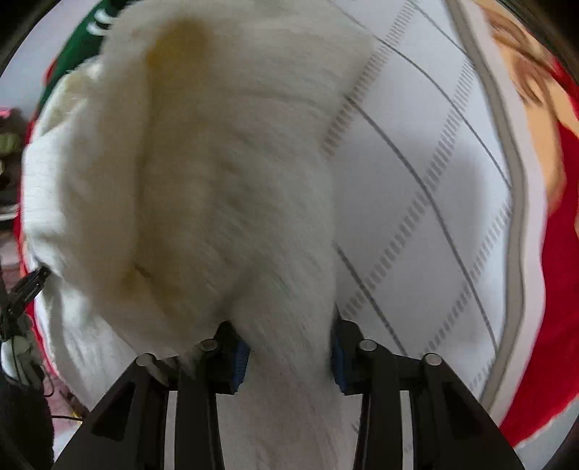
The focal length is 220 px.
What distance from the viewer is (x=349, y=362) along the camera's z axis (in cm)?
6.9

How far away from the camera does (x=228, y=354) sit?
70 mm

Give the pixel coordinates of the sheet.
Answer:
(416, 181)
